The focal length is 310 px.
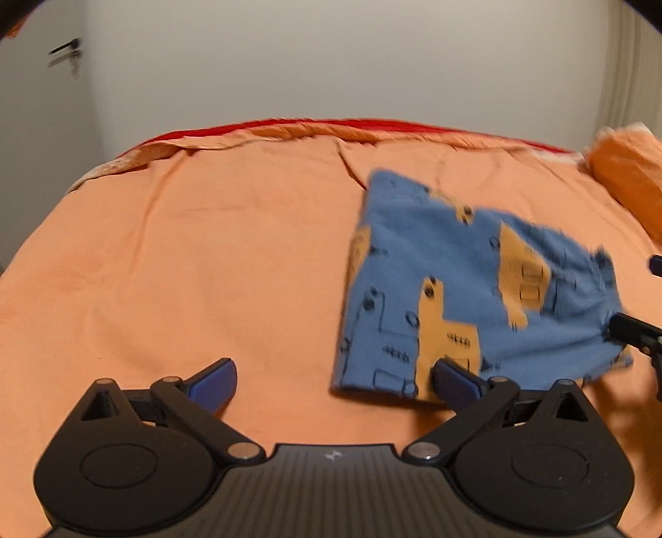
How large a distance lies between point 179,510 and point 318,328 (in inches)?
5.88

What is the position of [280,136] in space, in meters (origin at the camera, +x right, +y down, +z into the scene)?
(-0.088, -0.236, 0.441)

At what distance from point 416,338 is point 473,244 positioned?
96 mm

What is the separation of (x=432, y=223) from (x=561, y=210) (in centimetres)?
27.3

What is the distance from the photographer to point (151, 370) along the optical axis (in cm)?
15.7

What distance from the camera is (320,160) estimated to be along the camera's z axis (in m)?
0.375

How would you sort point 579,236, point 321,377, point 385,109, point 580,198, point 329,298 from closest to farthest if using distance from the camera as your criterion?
point 321,377
point 329,298
point 579,236
point 580,198
point 385,109

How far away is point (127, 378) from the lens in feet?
0.492

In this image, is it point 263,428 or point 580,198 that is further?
point 580,198

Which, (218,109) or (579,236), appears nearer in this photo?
(579,236)

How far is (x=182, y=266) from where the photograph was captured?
0.223 m

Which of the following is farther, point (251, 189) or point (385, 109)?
point (385, 109)

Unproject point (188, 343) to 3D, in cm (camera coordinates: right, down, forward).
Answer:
(-9.2, 3.5, 17.3)

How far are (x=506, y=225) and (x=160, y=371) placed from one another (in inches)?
10.61

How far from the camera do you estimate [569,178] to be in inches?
18.17

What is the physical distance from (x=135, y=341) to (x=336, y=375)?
0.134 metres

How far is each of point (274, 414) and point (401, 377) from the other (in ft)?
0.224

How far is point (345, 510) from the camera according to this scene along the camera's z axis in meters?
0.043

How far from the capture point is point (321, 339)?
18.0 centimetres

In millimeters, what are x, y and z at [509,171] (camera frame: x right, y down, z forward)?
(278, -185, 415)

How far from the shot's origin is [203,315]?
7.46 inches

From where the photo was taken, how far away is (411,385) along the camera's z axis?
150mm

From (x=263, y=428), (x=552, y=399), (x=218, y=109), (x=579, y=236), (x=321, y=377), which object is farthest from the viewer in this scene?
(x=218, y=109)
